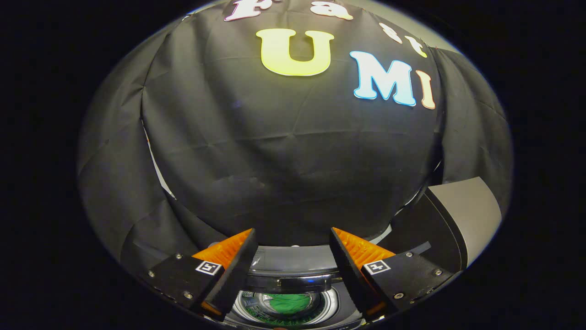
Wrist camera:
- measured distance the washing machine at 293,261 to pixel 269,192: 432 millimetres.
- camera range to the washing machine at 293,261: 279 millimetres.
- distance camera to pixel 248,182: 624 millimetres.
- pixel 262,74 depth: 434 millimetres.
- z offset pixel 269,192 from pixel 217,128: 195 millimetres.
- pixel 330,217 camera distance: 849 millimetres.
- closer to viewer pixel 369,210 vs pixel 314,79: Pixel 314,79.
